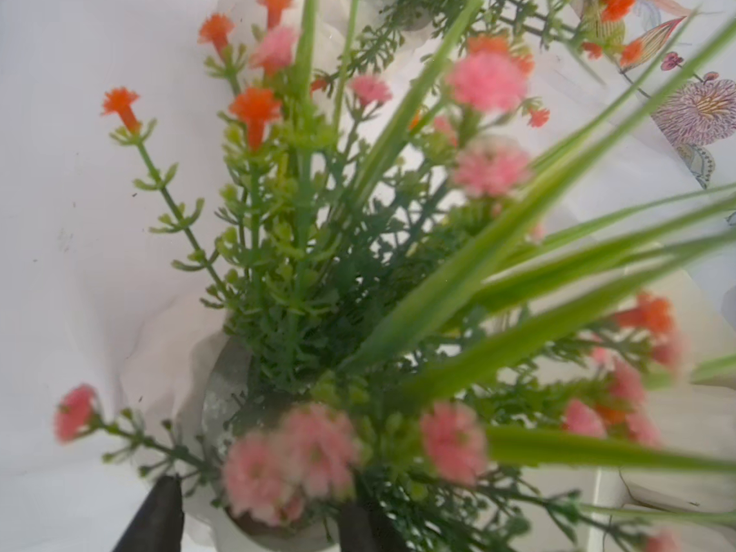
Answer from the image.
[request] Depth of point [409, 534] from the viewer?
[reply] 87 millimeters.
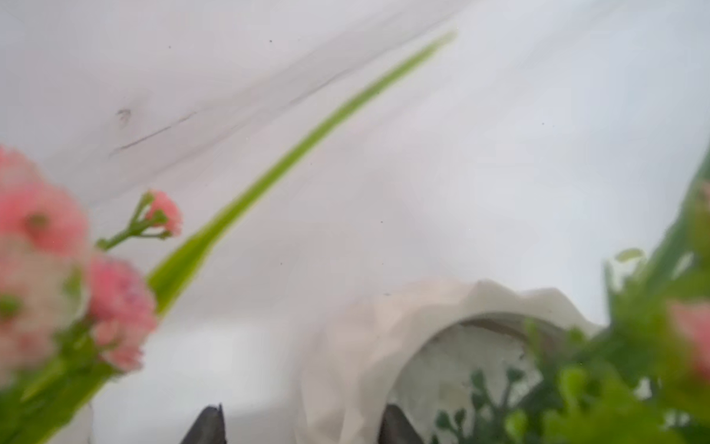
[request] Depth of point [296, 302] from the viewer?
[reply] 170 millimeters.
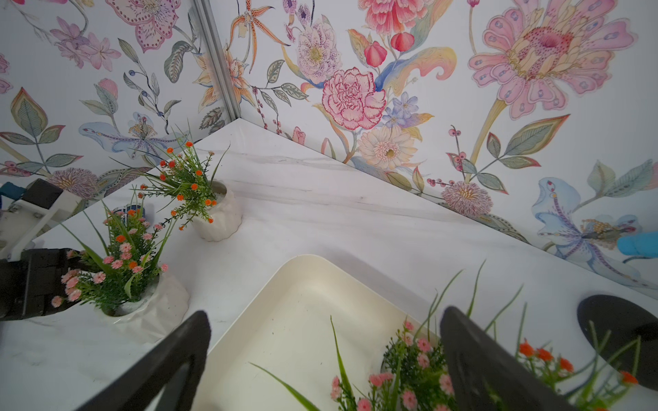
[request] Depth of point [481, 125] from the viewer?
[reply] 387 millimeters.
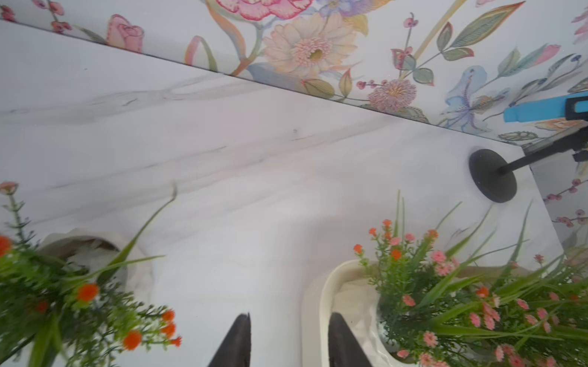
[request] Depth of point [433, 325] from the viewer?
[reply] 213 millimeters.
